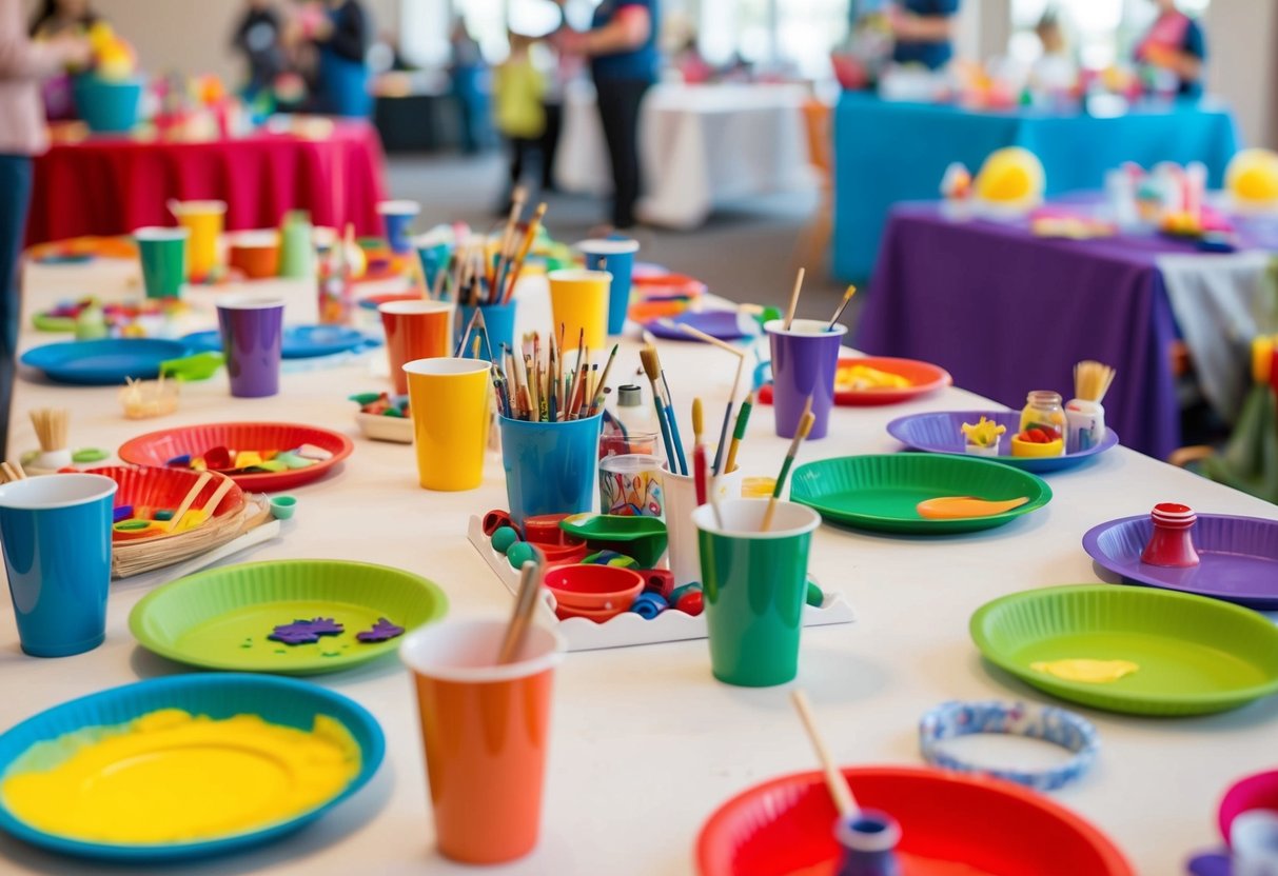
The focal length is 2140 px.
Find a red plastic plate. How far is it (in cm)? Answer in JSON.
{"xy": [241, 441], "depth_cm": 192.1}
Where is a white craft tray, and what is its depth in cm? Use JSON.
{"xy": [631, 622], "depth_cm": 144.2}
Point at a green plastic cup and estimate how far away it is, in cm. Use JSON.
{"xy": [754, 589], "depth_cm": 134.5}
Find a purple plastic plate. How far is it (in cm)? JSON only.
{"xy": [954, 442], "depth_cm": 198.6}
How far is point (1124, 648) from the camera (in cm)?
144.0
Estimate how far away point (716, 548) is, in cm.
134.1
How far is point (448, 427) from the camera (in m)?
1.76
